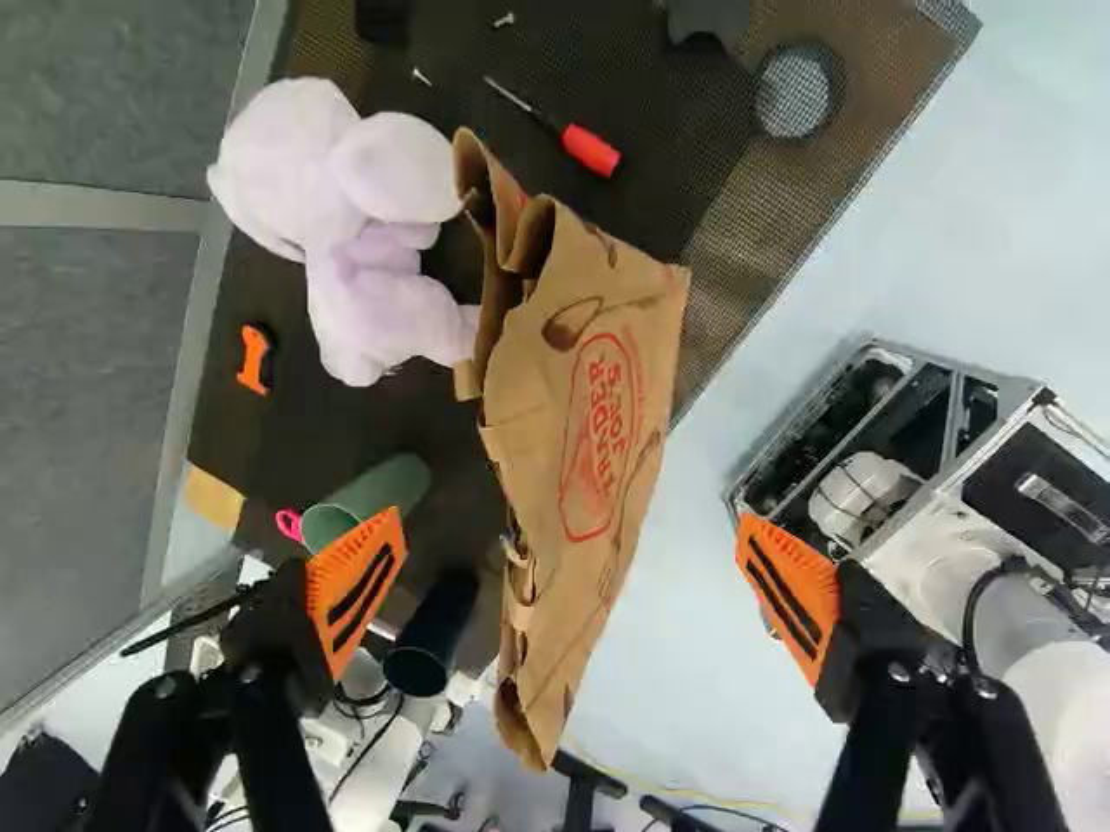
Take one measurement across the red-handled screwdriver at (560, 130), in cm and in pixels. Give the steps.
Physical span ≈ 17.1 cm
Endpoints: (484, 79), (615, 167)
Span in pixels = √((615 - 484)² + (167 - 79)²) = 158 px
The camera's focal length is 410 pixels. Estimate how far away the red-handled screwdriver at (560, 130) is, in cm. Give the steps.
Distance from the camera = focal length × physical span / span in pixels = 410 × 17.1 / 158 = 44.4 cm
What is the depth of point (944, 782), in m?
0.097
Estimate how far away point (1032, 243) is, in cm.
91.0
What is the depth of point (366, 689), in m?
1.032
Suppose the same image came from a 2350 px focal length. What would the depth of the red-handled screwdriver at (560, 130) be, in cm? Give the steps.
Distance from the camera = focal length × physical span / span in pixels = 2350 × 17.1 / 158 = 254.3 cm
